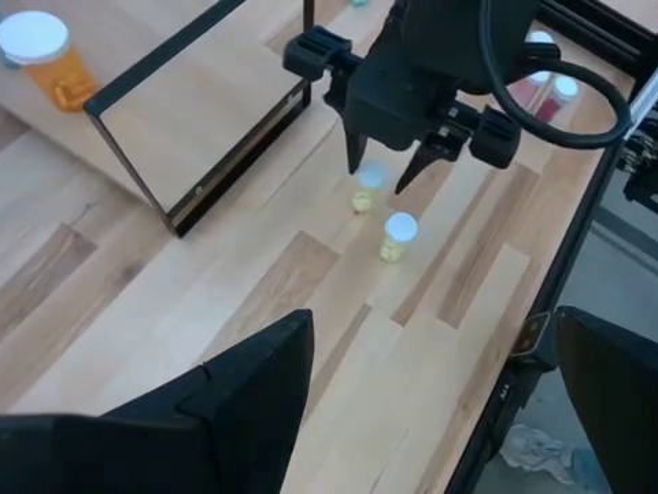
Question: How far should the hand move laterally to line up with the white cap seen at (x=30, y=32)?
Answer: Left by 28.0 cm.

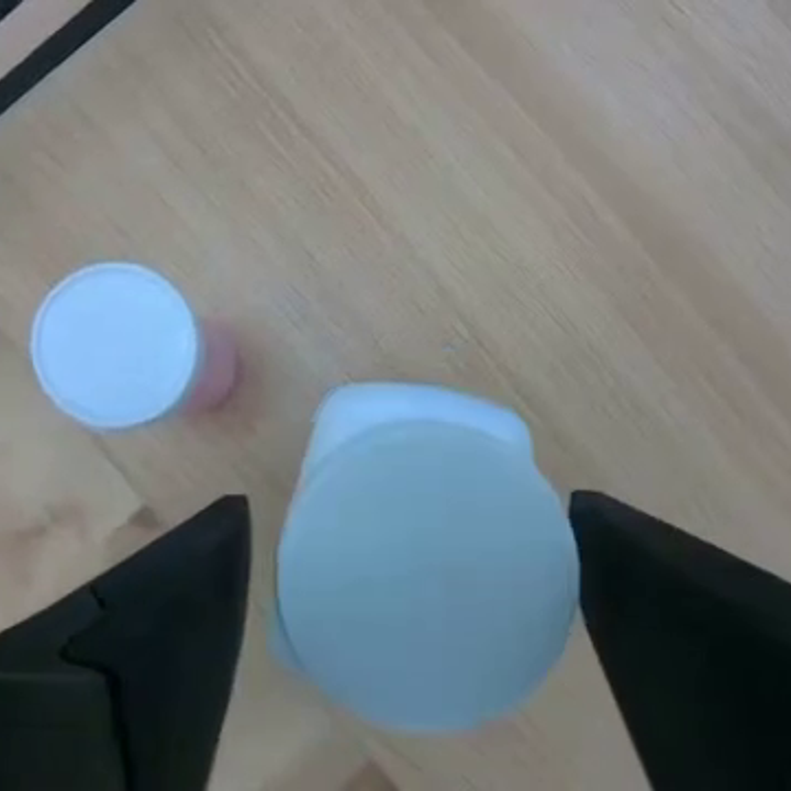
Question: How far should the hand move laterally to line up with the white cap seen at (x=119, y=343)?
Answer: Left by 4.5 cm.

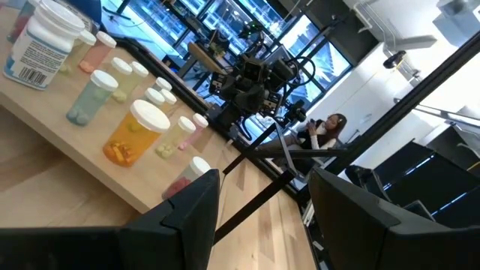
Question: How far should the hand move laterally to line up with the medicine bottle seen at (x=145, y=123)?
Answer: Left by 11.0 cm.

